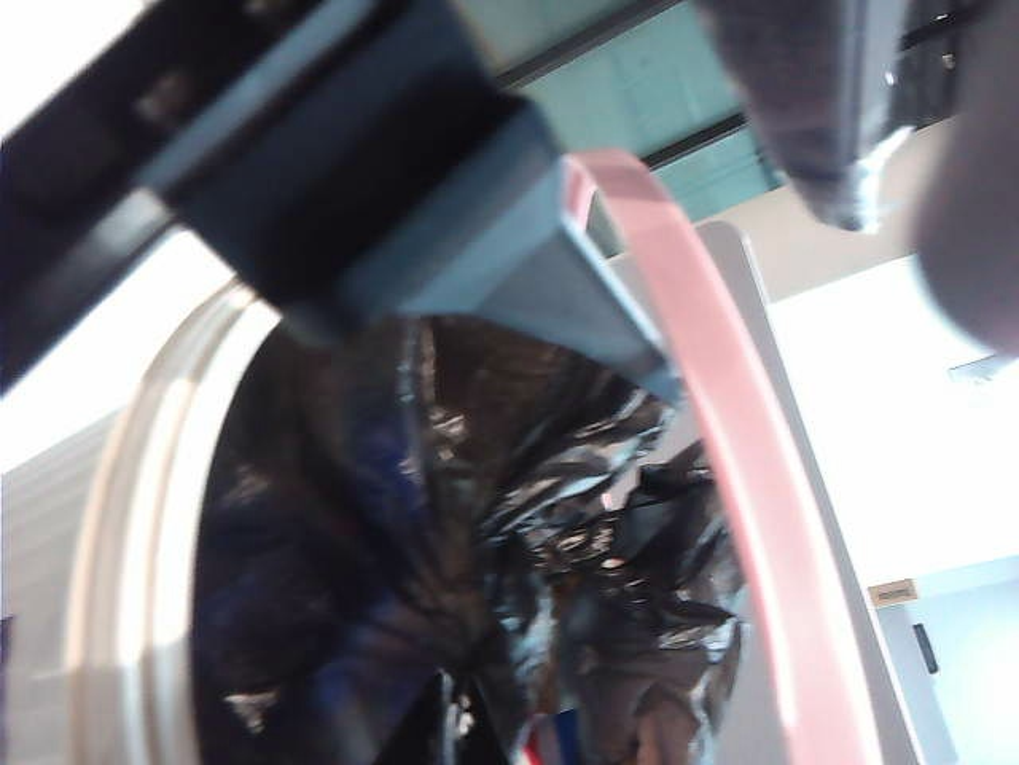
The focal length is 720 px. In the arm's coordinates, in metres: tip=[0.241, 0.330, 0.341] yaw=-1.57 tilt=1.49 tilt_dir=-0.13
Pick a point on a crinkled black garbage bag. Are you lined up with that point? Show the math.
Crinkled black garbage bag: at (405, 521)
Where the gripper would land if it went straight down: (450, 662)
Offset right in the picture: about 0.017 m (measured in the arm's xy plane; from this camera angle, the point appears left of the landing spot)
Offset up in the picture: about 0.047 m
Picture right, in the arm's axes = (cos(yaw), sin(yaw)) = (cos(-1.57), sin(-1.57)) = (0.001, -1.000)
Picture up, in the arm's axes = (-sin(yaw), cos(yaw)) = (1.000, 0.001)
Move = offset right * picture right + offset up * picture up = 0.017 * (0.001, -1.000) + 0.047 * (1.000, 0.001) = (0.047, -0.017) m
Target = tip + move = (0.241, 0.330) + (0.047, -0.017) = (0.288, 0.313) m
Distance to move = sqrt(0.047^2 + (-0.017)^2) = 0.050 m
Lined up (within 0.02 m)? 0.050 >= 0.02, so no
